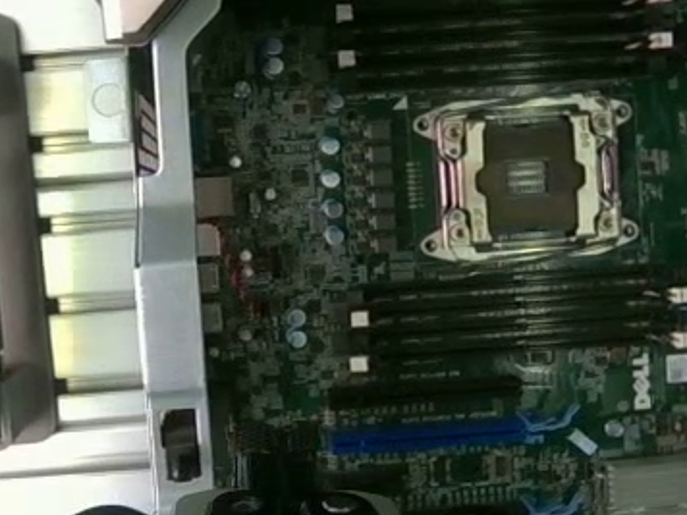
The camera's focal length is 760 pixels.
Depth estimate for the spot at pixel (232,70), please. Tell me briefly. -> Estimated at 343mm.
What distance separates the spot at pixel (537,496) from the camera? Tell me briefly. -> Roughly 379mm.
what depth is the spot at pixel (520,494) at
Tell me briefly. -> 378mm, roughly.
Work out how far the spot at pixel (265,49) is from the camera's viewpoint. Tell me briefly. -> 341mm, roughly.
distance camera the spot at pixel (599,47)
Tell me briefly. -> About 363mm.
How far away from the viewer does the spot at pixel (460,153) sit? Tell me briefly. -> 359mm.
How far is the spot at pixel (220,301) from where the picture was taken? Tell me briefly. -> Maybe 342mm.
